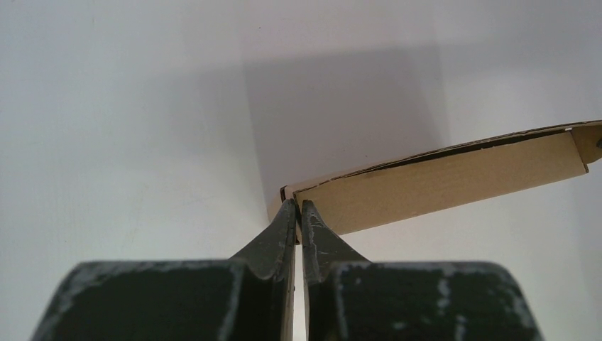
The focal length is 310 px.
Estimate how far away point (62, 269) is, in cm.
25.3
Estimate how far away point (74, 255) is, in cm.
25.5
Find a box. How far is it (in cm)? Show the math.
Pixel: (440, 181)
Endpoints: (441, 149), (455, 206)
Size in pixels = sqrt((455 - 441)^2 + (206 - 149)^2) = 59 px
Actual size: about 3.3 cm
Depth = focal length * actual size / size in pixels = 310 * 3.3 / 59 = 17.3 cm
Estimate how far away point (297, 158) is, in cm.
29.6
